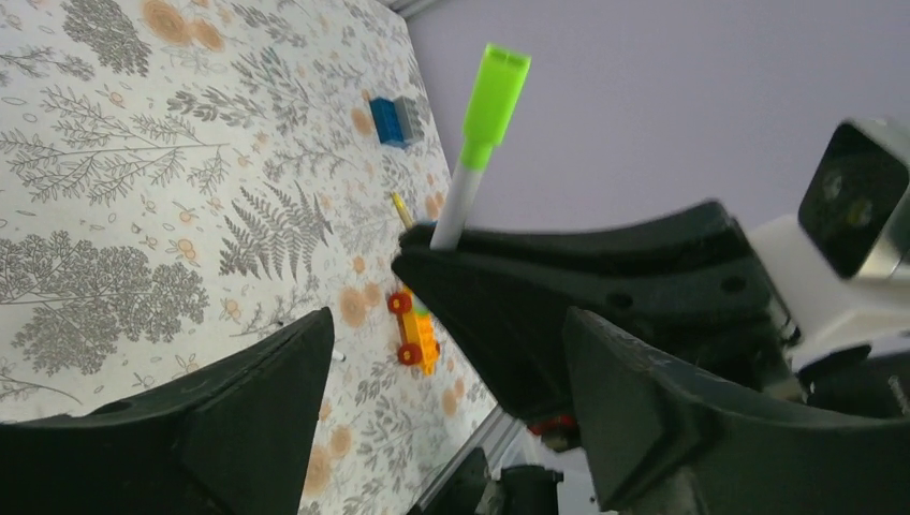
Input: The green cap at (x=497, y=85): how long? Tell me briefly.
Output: It's 3.6cm long.
